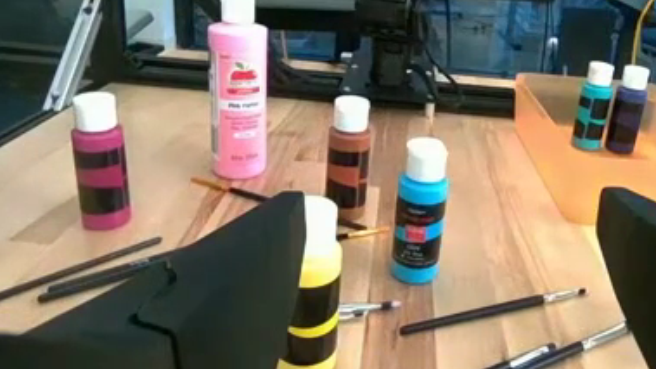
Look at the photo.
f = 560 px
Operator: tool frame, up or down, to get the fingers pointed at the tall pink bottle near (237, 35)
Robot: Down
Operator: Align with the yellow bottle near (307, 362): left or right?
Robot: Left
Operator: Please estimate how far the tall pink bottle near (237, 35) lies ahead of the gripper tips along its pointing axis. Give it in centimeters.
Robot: 36.3 centimeters
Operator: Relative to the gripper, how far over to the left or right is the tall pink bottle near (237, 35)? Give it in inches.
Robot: Left: 6.0 inches
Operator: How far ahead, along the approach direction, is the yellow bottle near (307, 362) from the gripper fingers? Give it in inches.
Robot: 5.3 inches
